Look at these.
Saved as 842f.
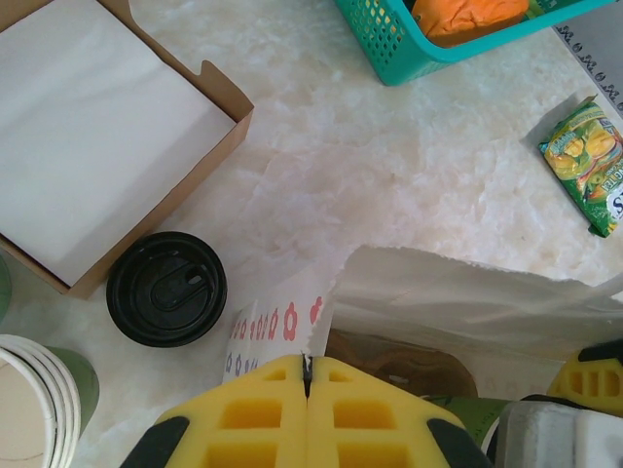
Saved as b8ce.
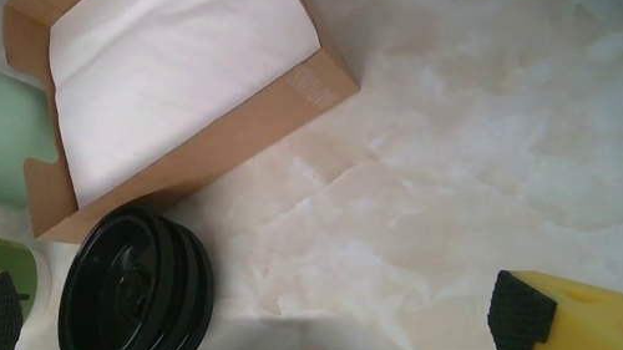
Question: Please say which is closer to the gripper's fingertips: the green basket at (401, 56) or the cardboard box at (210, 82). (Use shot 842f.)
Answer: cardboard box

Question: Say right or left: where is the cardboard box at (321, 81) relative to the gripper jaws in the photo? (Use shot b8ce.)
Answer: right

